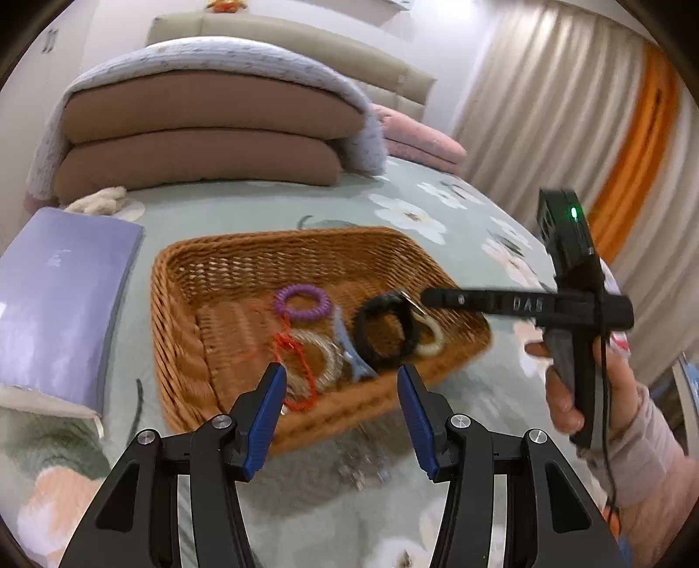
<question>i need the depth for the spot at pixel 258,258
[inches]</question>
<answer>Approx. 9.9in</answer>
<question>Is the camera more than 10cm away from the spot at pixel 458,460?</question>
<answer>Nope</answer>
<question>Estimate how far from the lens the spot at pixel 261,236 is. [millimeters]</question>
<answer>Approx. 248mm</answer>
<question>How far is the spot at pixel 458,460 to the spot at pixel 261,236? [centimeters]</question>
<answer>Approx. 24.1cm</answer>
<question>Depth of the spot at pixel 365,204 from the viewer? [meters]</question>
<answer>Approx. 0.560m</answer>
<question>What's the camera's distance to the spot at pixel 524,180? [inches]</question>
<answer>Approx. 57.7in</answer>
